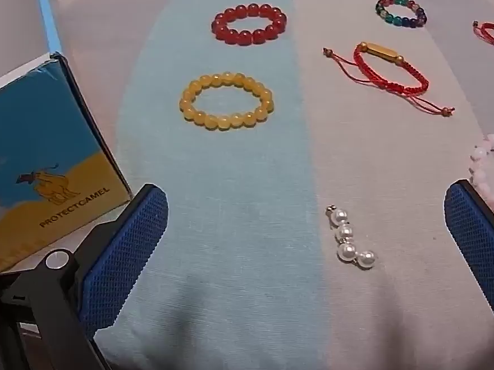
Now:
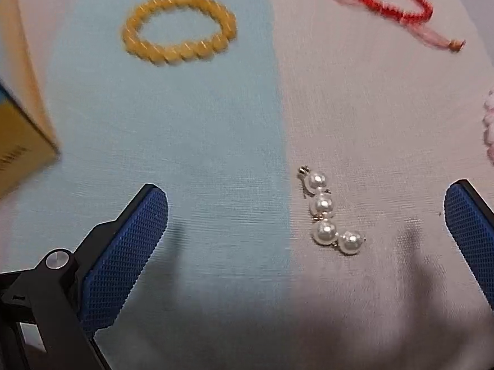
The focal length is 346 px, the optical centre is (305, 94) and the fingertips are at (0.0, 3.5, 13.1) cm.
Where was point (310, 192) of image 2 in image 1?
[335, 224]
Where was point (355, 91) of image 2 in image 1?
[367, 151]
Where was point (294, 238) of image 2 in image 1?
[323, 258]
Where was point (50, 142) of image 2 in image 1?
[126, 187]
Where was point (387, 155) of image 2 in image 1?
[393, 197]
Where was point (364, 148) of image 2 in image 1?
[375, 192]
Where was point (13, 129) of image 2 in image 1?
[103, 174]
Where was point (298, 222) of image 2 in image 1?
[326, 247]
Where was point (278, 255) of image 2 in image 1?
[309, 272]
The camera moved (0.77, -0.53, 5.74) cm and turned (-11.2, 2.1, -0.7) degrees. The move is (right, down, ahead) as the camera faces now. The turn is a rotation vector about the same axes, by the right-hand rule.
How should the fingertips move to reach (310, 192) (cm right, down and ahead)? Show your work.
Same point in image 1: (335, 224)
Lens distortion: too large to triangulate
Estimated depth ≈ 15.2 cm
Right of the camera = (x − centre x) × depth / focal length = (310 − 305) × 15.2 / 346 = 0.2 cm
Down from the camera = (y − centre y) × depth / focal length = (192 − 94) × 15.2 / 346 = 4.3 cm
Offset = (right, down, depth) − fingertips = (0.2, 4.3, 15.2) − (0.0, 3.5, 13.1) = (0.2, 0.8, 2.1) cm
Would the fingertips close on that exact spot? no
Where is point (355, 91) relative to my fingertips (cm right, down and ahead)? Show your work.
Same point in image 1: (367, 151)
Lens distortion: small
With the camera's turn undone = (367, 151) rotated by (11.2, -2.1, 0.7) degrees = (353, 83)
Parallax in y = 83 − 91 = -8 px, too small to triangulate
Estimated depth ≈ 18.8 cm
Right of the camera = (x − centre x) × depth / focal length = (355 − 305) × 18.8 / 346 = 2.7 cm
Down from the camera = (y − centre y) × depth / focal length = (91 − 94) × 18.8 / 346 = -0.2 cm
Offset = (right, down, depth) − fingertips = (2.7, -0.2, 18.8) − (0.0, 3.5, 13.1) = (2.7, -3.7, 5.7) cm
Would the fingertips close on that exact spot? no
